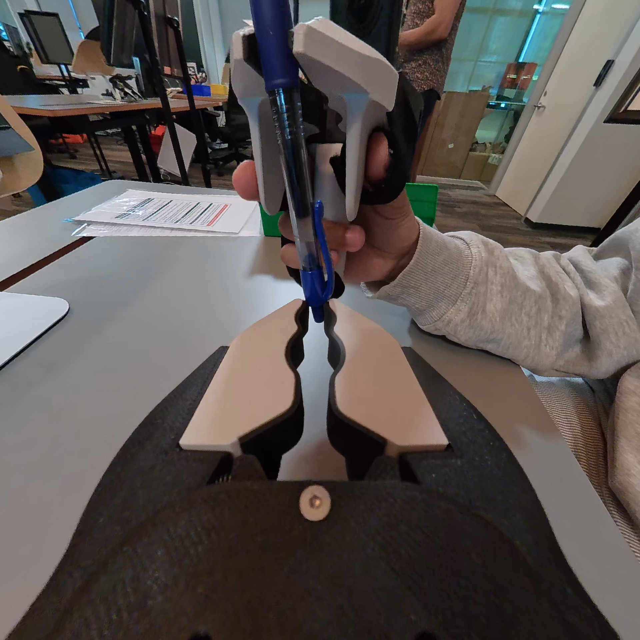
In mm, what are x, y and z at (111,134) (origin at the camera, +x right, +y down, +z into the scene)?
(-3553, -3150, 4569)

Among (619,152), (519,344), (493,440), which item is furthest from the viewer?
(619,152)

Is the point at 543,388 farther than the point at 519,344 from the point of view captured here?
Yes

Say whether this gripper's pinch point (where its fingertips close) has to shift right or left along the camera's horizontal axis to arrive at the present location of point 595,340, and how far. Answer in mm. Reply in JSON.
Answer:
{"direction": "right", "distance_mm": 267}

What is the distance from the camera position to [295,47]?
0.074m

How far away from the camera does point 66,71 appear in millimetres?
2325

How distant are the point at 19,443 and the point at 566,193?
11.332 feet

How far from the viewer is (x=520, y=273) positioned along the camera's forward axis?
262mm

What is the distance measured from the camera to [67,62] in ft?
7.629

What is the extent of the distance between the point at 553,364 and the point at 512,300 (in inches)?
3.26

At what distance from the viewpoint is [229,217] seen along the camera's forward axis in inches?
20.32

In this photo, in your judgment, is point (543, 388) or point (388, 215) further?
point (543, 388)

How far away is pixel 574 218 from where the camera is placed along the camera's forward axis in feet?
8.114

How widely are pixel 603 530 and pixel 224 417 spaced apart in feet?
0.838

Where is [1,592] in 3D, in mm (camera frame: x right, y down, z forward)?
(-161, 138, 135)

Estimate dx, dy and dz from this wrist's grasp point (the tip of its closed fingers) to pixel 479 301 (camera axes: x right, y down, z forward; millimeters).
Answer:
(152, -8, 109)

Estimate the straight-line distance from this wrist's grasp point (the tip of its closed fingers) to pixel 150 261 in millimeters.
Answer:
345

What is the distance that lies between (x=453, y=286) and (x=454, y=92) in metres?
4.514

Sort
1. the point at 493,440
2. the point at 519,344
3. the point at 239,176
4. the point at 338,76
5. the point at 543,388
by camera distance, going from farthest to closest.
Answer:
the point at 543,388, the point at 519,344, the point at 239,176, the point at 338,76, the point at 493,440

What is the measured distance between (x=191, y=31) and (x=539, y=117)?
16.834 ft

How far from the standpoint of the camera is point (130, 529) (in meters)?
0.050

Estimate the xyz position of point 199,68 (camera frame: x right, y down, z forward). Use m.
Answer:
(-1.965, -4.108, 4.380)

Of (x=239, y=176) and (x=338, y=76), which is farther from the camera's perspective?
(x=239, y=176)

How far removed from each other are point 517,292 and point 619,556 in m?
0.192

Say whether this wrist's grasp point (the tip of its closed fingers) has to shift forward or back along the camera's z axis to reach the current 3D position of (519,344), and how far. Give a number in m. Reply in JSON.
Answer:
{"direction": "forward", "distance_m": 0.112}

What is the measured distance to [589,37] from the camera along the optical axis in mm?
2294

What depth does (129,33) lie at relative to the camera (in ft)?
2.608
